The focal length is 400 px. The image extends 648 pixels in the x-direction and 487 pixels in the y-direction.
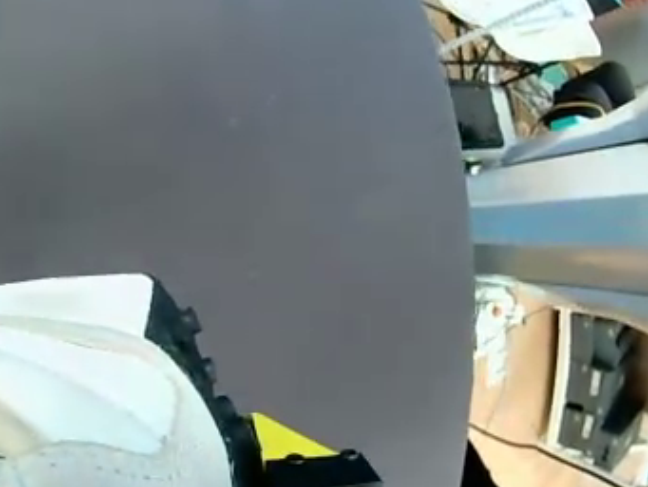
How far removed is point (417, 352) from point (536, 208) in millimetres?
398

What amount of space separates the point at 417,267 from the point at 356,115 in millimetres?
167

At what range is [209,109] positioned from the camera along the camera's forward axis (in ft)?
1.099

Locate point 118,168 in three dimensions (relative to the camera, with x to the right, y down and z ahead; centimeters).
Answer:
(-16.9, -6.6, 30.3)

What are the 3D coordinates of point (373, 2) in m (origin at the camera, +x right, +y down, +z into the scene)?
(0.075, -0.277, 0.411)

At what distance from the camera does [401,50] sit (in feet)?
1.386

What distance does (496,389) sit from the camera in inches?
61.88

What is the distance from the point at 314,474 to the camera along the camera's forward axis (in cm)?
7.9

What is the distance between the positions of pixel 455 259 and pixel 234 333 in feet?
0.848

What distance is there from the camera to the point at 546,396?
68.44 inches

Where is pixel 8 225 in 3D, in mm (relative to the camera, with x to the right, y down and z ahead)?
(-261, -19, 262)

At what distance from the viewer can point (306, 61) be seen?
1.227 feet

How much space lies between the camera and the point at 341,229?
1.265 ft

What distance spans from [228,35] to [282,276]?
0.773 feet

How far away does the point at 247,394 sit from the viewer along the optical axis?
349mm

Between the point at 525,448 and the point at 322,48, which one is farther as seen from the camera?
the point at 525,448

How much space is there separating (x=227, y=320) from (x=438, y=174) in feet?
0.902

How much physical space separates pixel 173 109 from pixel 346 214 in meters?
0.187

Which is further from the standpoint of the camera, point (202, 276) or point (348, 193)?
point (348, 193)

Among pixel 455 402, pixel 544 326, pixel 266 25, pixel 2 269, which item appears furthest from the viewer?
pixel 544 326

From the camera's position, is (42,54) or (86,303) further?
(42,54)

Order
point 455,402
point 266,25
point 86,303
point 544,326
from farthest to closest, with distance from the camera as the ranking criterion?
point 544,326 > point 455,402 > point 266,25 > point 86,303

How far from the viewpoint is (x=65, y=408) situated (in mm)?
52
